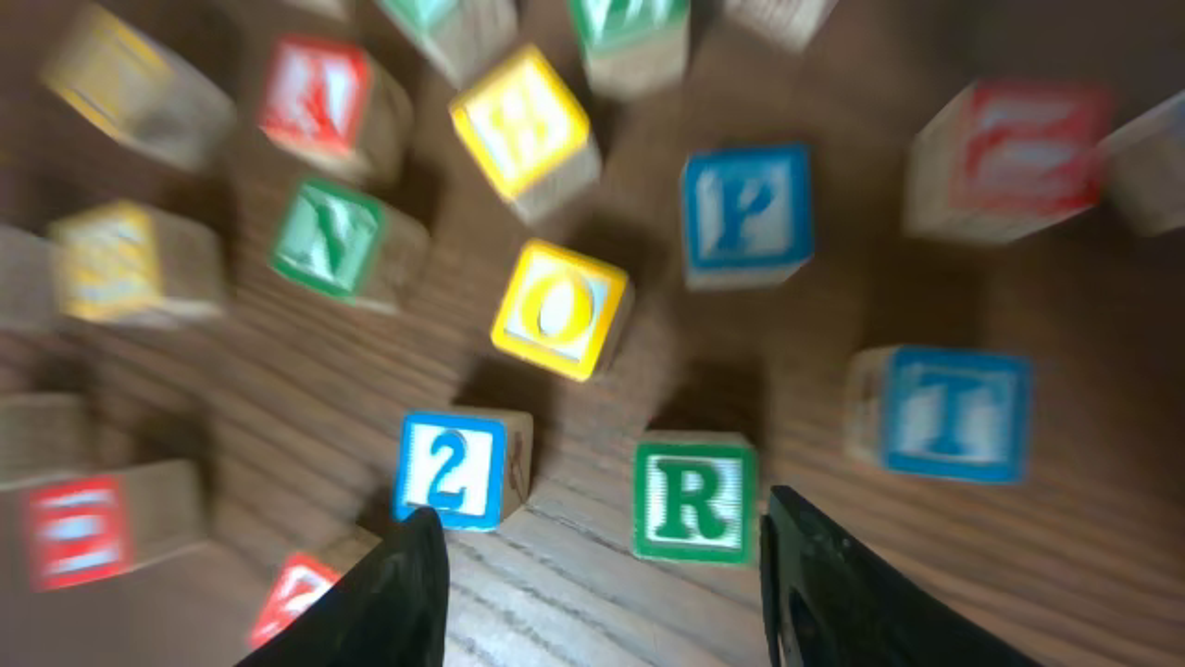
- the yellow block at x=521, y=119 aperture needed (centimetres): 3
